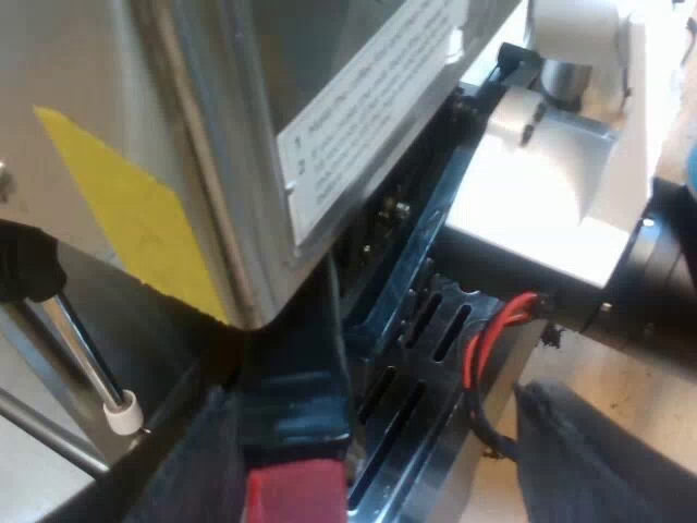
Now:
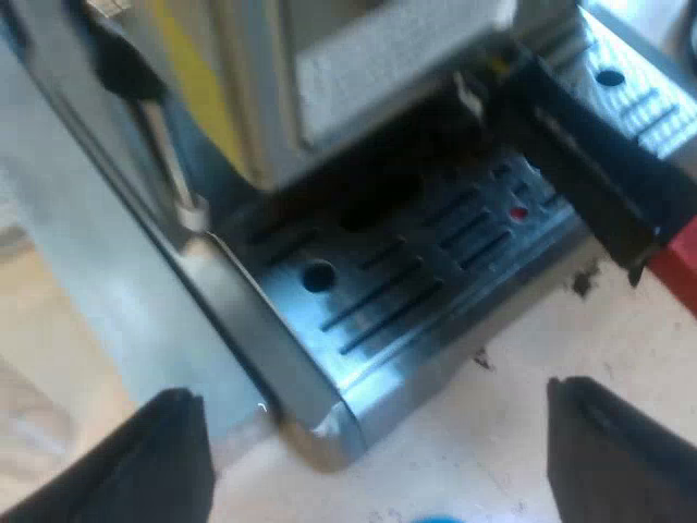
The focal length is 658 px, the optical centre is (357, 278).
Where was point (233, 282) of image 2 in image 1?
hidden
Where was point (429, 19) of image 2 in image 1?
[392, 62]
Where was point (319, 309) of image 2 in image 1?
hidden
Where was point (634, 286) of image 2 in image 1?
hidden
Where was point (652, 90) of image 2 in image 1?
hidden
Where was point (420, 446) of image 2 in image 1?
out of view
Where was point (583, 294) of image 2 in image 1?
[557, 344]
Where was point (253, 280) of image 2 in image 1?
hidden
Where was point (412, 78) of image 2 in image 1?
[386, 141]
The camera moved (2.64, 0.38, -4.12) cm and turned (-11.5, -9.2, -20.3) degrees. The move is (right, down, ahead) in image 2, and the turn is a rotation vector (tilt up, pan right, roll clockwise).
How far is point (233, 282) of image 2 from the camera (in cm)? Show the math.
Match in image 1: hidden, so can't triangulate
Depth ≈ 34.5 cm
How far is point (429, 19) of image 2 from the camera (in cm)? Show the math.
Match in image 1: (392, 62)
Lens distortion: small
Without the rotation = (392, 62) rotated by (11.5, 9.2, 20.3) degrees = (614, -54)
Disparity in x = 614 - 429 = 185 px
Pixels from centre = 614 - 357 = 257 px
Depth = (focal length * move right - pixels from centre * move ahead) / disparity = (658 * 2.64 - 257 * (-4.12)) / 185 = (1737.12 - (-1058.84)) / 185 = 2795.96 / 185 = 15.1 cm
